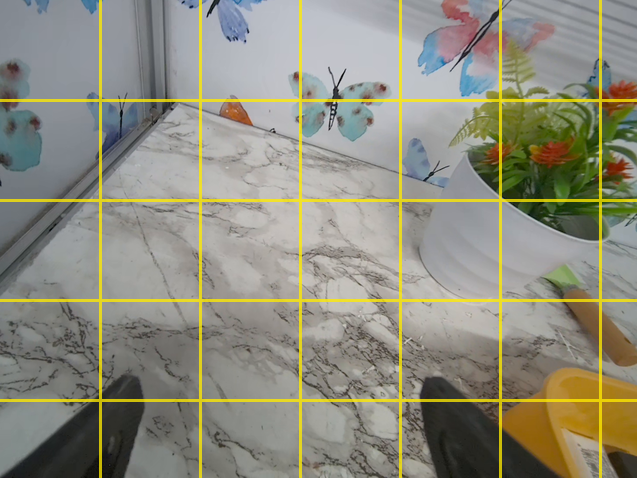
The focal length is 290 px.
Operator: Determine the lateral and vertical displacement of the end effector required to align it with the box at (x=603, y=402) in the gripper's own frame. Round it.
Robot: right: 10 in, down: 5 in
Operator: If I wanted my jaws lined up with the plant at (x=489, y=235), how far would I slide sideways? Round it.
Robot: right: 7 in
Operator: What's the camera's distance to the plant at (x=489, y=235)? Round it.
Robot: 10 in
